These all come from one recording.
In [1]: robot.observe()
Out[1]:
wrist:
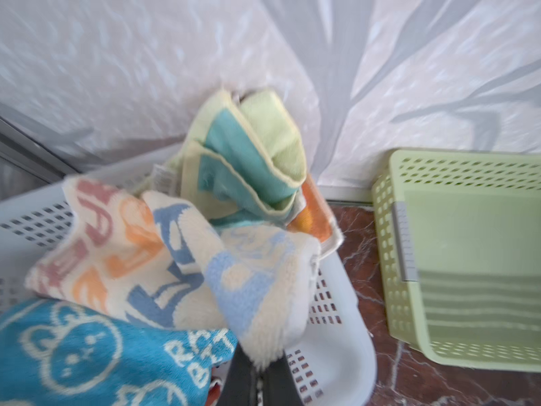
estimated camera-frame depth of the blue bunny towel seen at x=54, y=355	0.16m
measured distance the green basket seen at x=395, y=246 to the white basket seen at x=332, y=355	0.12m
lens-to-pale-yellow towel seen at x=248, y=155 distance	0.20m
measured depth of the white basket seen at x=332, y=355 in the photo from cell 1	0.20m
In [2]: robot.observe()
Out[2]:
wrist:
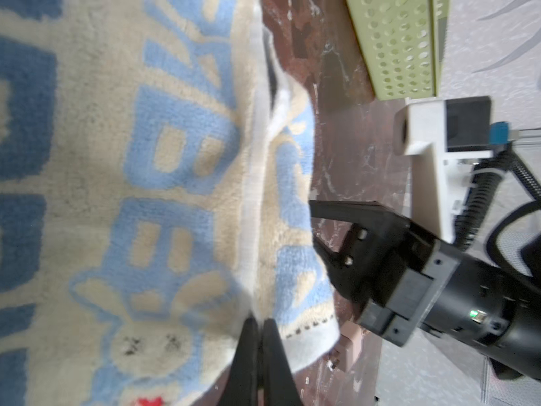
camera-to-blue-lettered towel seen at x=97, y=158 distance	0.09m
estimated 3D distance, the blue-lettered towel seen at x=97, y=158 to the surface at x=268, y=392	0.10m
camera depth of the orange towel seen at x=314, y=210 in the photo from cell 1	0.21m
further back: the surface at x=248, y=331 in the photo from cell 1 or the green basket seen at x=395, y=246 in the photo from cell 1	The green basket seen at x=395, y=246 in the photo from cell 1
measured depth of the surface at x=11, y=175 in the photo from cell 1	0.28m
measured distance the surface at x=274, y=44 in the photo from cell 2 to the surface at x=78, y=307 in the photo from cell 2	0.19m
